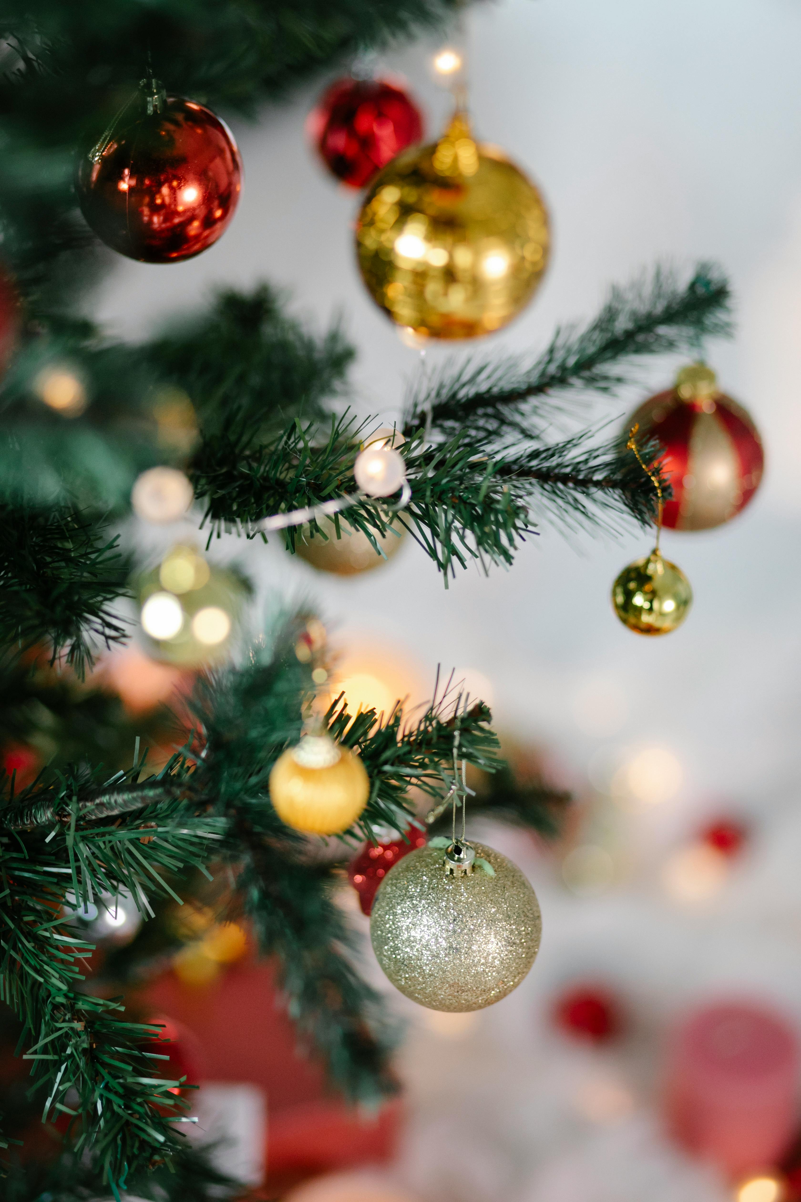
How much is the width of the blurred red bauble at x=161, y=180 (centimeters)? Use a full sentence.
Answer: The physical width of the blurred red bauble at x=161, y=180 comes out to 5.9 cm.
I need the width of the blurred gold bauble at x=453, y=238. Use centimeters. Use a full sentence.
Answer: To fit around the blurred gold bauble at x=453, y=238, the fingers should spread 7.6 cm.
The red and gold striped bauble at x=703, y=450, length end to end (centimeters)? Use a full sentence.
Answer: Taking its longest dimension, the red and gold striped bauble at x=703, y=450 measures about 6.7 cm.
